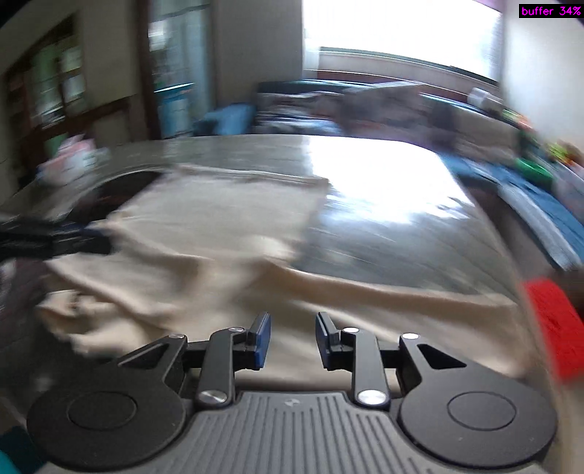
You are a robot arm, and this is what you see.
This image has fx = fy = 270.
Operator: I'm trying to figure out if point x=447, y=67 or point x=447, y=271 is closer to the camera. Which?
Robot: point x=447, y=271
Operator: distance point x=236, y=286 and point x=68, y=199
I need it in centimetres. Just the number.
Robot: 49
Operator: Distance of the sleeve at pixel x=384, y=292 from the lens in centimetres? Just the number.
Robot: 22
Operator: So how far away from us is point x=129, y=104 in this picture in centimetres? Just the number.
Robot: 211
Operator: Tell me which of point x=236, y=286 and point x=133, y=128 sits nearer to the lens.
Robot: point x=236, y=286
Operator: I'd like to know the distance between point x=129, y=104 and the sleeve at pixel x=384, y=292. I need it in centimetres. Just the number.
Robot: 301
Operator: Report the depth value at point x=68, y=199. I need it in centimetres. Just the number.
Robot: 42
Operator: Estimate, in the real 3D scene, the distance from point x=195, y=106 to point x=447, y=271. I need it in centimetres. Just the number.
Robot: 490
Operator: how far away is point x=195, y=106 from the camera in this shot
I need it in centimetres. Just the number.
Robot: 400
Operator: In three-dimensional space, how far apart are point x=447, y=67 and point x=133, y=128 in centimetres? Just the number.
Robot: 337
